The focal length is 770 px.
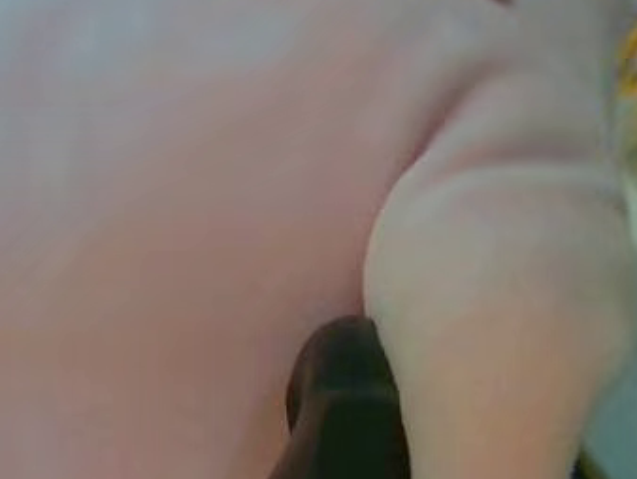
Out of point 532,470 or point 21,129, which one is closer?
point 532,470

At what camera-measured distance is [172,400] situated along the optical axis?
9.9 centimetres

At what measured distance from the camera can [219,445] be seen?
0.10 m

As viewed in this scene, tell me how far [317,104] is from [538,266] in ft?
0.18

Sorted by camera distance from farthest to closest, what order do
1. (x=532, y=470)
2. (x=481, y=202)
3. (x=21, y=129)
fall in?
(x=21, y=129)
(x=481, y=202)
(x=532, y=470)

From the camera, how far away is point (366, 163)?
114 millimetres

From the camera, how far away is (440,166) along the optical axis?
107mm

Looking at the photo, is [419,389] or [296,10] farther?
[296,10]

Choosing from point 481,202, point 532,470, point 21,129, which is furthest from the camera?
point 21,129

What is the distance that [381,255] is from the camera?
0.315ft

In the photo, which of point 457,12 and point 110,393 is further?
point 457,12

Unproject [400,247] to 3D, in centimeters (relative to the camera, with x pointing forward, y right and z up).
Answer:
(9.3, 1.0, -0.1)

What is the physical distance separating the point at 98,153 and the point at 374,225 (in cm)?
4.4

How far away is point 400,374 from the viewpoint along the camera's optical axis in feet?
0.24

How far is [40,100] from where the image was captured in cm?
12.8

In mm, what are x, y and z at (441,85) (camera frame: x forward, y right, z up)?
(120, 20, 24)

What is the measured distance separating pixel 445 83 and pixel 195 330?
0.06 m

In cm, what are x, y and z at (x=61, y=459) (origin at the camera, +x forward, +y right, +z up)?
(9.7, -3.3, -2.8)

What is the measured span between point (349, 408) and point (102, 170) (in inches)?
2.57

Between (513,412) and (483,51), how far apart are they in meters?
0.08

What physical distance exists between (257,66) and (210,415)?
5.9cm

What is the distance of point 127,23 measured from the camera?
13.7cm

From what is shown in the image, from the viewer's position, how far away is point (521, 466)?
6.1cm
